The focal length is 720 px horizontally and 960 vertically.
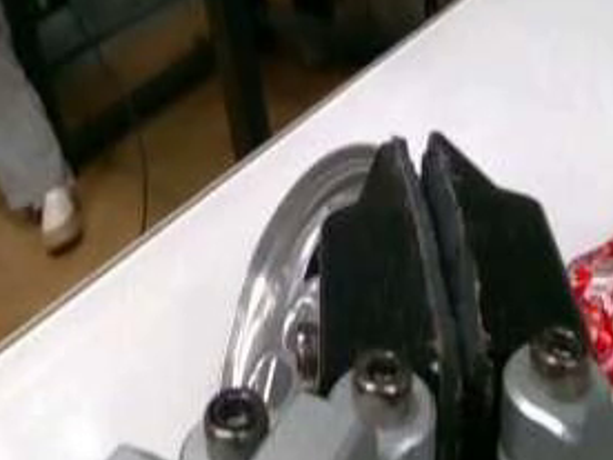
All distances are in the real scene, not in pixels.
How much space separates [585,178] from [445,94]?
0.212 feet

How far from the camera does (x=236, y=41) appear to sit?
1161 mm

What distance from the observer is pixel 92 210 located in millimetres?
1871

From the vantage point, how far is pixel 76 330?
205mm

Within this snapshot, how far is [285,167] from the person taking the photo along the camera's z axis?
253mm

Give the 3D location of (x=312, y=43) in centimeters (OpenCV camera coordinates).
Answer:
(2.1, -41.9, 213.9)

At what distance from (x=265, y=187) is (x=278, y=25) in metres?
2.03

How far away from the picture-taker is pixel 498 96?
245 mm

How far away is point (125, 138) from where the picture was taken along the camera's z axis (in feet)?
6.91

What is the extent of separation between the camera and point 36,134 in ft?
5.81

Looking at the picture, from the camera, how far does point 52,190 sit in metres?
1.78

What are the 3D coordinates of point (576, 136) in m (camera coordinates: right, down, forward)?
(0.085, -0.022, 0.220)

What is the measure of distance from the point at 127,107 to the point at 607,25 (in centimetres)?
202.4

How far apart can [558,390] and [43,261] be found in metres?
1.79

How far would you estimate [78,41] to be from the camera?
2.62 m

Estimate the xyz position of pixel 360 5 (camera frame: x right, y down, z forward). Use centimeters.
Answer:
(15.4, -46.6, 196.7)

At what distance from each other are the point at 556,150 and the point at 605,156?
0.047ft
